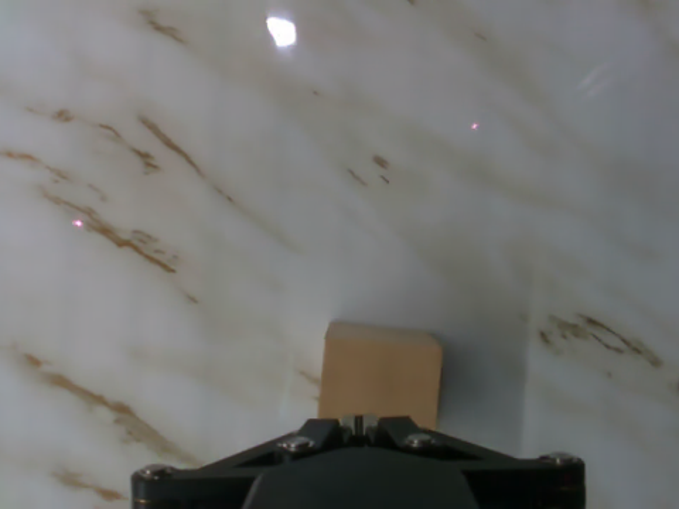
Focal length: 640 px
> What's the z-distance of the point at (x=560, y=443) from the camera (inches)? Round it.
15 in
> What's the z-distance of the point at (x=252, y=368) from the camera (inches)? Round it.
15 in
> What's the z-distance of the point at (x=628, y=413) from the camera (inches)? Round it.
15 in
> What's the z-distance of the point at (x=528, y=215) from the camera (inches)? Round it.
15 in
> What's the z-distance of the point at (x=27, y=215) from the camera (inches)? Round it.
15 in
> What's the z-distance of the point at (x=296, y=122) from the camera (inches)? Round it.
15 in
